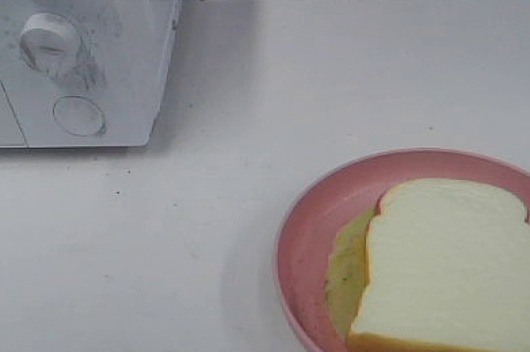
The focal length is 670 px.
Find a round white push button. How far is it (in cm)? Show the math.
Pixel: (77, 114)
Edges: (53, 116), (103, 116)
Apparent span = 103 - 53 = 50 px
True span ~ 3.7 cm
Depth = focal length * true span / apparent span = 670 * 3.7 / 50 = 49.6 cm
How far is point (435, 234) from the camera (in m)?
0.40
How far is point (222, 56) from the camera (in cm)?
63.2
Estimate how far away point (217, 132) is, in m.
0.56
